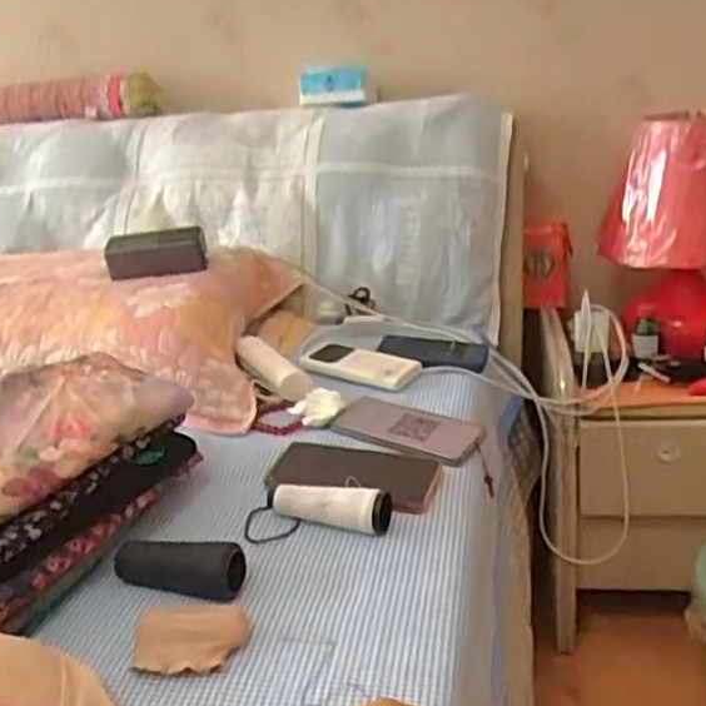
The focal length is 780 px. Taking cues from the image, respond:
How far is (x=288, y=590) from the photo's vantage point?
63.0 cm

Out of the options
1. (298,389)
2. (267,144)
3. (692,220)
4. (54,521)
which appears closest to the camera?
(54,521)

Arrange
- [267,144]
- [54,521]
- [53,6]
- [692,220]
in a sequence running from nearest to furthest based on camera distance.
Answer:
[54,521], [692,220], [267,144], [53,6]

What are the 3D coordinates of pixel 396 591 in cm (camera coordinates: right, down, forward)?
(3.4, 18.7, 61.4)

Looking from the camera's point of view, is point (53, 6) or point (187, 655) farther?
point (53, 6)

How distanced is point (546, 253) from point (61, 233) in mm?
838

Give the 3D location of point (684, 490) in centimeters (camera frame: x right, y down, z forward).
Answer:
(46.2, 19.1, 108.5)

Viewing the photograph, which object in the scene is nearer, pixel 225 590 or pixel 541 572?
pixel 225 590

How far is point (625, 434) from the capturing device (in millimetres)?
1075

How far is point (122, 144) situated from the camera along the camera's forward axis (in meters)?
1.33

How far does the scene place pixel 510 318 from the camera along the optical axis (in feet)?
3.95

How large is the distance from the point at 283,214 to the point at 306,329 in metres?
0.18

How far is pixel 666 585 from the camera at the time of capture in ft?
3.78

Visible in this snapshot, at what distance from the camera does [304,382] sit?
936mm

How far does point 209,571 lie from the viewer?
0.63 metres

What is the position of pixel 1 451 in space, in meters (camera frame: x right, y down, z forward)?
(-0.284, 0.080, 0.638)

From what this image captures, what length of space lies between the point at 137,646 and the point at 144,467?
0.18 metres

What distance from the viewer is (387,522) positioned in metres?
0.71

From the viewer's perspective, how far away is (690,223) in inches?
44.41

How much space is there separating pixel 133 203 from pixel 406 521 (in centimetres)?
77.3

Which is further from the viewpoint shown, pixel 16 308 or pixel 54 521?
pixel 16 308

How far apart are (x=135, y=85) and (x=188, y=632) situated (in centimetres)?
104.8

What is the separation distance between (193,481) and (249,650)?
248 millimetres
